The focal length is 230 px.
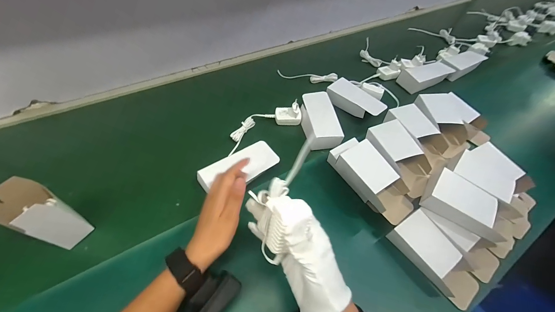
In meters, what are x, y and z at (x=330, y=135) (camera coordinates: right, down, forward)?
(0.114, -0.044, 0.499)

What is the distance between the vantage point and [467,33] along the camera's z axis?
1.189 meters

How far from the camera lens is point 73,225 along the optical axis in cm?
35.9

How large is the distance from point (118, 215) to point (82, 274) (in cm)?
13.1

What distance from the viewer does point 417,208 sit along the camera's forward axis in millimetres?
403

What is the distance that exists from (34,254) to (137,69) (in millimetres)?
475

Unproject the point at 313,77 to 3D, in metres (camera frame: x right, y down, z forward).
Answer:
(0.102, -0.225, 0.670)

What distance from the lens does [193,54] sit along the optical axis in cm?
70.0

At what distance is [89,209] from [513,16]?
1.694 metres

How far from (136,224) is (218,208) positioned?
294mm

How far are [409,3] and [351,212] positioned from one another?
1.051m

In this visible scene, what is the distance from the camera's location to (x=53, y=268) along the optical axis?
38.4 centimetres

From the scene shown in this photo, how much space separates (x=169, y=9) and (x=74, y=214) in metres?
0.546

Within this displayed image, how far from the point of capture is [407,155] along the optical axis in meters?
0.413

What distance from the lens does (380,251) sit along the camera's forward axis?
406 millimetres

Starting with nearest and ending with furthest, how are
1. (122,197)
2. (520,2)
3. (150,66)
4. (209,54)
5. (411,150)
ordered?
1. (411,150)
2. (122,197)
3. (150,66)
4. (209,54)
5. (520,2)

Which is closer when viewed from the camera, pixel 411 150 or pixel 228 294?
pixel 228 294

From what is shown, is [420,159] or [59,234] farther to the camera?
[420,159]

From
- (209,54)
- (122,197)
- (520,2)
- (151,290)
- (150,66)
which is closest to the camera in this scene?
(151,290)

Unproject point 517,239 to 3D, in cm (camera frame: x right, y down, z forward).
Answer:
(43.3, 15.1, 42.3)

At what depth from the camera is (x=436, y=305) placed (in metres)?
0.352

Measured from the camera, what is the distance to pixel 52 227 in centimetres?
33.1

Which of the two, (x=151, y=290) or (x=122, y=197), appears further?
(x=122, y=197)
